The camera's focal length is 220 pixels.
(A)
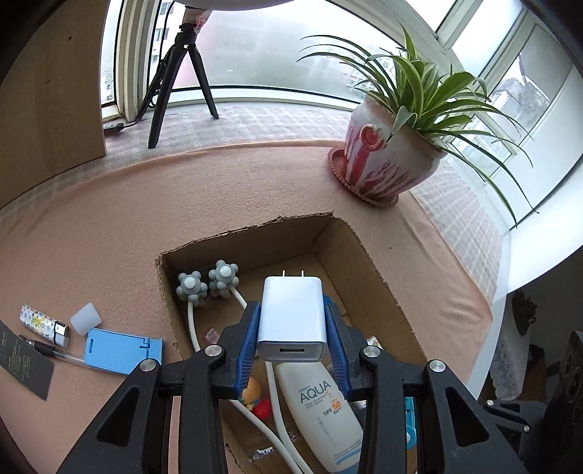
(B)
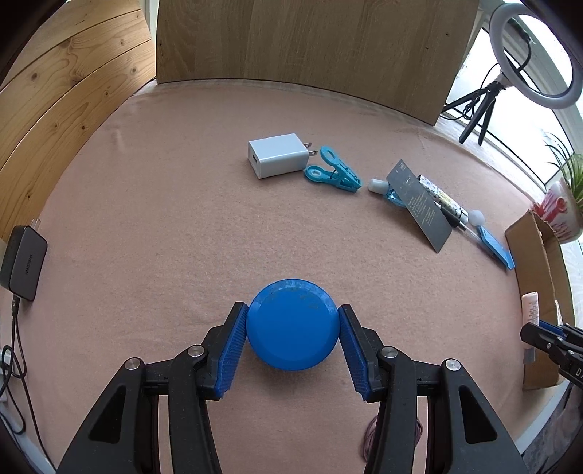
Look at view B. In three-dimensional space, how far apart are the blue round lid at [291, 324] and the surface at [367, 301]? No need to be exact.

Somewhere around 7 cm.

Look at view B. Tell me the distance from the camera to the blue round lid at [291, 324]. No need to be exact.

I'd estimate 11 cm.

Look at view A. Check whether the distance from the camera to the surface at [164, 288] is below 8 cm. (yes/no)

No

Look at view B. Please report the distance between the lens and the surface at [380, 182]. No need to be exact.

Depth: 20 cm.

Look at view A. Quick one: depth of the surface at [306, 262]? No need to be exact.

I'd estimate 25 cm.

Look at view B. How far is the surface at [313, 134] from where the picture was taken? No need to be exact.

Somewhere near 24 cm.

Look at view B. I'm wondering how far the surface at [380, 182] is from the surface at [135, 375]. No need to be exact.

Approximately 23 cm.

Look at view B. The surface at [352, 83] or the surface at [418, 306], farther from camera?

the surface at [352, 83]

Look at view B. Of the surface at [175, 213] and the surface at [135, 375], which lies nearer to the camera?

The surface at [135, 375] is closest.

